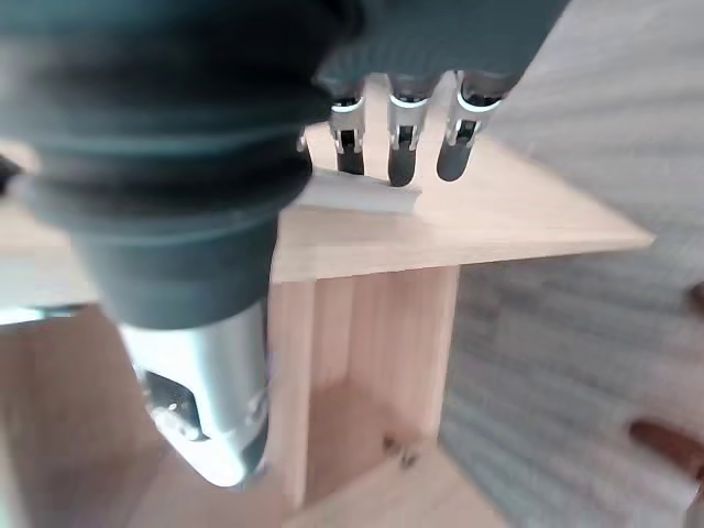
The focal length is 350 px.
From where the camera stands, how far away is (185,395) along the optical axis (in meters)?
0.071

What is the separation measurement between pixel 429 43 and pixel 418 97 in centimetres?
6.6

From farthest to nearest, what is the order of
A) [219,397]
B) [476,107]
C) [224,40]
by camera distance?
[476,107]
[219,397]
[224,40]

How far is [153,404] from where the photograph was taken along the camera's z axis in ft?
0.243

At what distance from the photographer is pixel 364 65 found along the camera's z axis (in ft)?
0.240

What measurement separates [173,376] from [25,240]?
5.0cm

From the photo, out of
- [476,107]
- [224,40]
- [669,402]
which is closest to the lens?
[224,40]

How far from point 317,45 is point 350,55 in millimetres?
16

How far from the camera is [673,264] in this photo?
482 millimetres

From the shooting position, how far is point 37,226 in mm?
81

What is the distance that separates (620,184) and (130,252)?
65.5 cm

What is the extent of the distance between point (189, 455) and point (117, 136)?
0.071 meters

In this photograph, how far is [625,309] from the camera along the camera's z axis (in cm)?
54.7

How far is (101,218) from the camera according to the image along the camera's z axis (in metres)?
0.049

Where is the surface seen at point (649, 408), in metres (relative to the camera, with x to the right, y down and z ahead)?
(0.516, 0.209, 0.569)

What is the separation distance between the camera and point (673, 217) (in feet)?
1.547

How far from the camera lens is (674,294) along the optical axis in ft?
1.614

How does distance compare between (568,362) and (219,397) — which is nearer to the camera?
(219,397)

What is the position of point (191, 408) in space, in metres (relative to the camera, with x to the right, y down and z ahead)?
(-0.030, 0.027, 0.073)

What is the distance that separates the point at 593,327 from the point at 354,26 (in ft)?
2.293

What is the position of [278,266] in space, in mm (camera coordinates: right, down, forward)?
(-18, -5, 112)

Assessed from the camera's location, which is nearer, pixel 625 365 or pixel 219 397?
pixel 219 397

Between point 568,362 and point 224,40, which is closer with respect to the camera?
point 224,40
